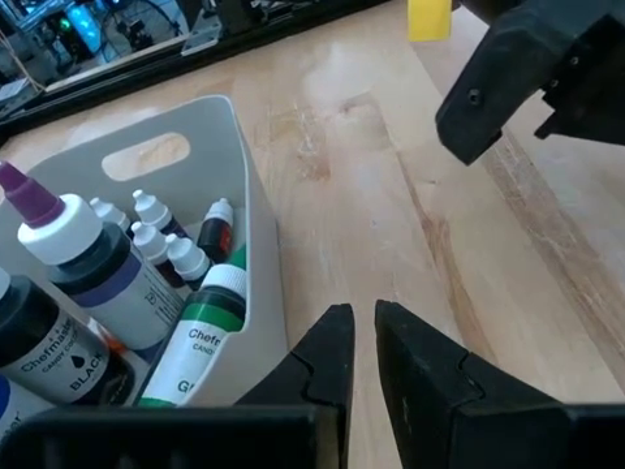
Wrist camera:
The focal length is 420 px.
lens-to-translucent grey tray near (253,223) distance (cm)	19.7
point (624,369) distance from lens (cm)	15.2
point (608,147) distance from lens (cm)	23.0
